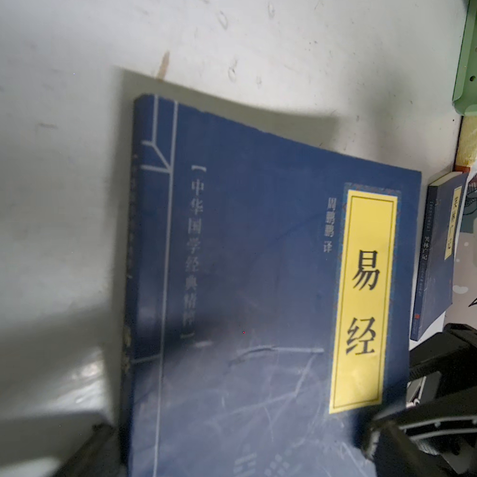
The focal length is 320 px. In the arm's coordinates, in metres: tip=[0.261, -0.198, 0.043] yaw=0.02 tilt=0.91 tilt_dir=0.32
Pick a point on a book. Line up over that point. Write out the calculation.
Book: pixel (272, 229)
Going straight down, the gripper lands at: (204, 417)
Offset right in the picture ≈ 0.032 m
Offset up in the picture ≈ 0.053 m
Picture right, in the arm's axes = (cos(yaw), sin(yaw)) = (cos(0.02), sin(0.02)) = (1.000, 0.020)
Picture up, in the arm's axes = (-sin(yaw), cos(yaw)) = (-0.020, 1.000)
Move = offset right × picture right + offset up × picture up = 0.032 × (1.000, 0.020) + 0.053 × (-0.020, 1.000) = (0.031, 0.054) m
Goal = tip + move = (0.261, -0.198) + (0.031, 0.054) = (0.292, -0.144) m
Distance to move = √(0.031² + 0.054²) = 0.062 m
Lined up before the move (within 0.02 m)? 0.062 ≥ 0.02, so no
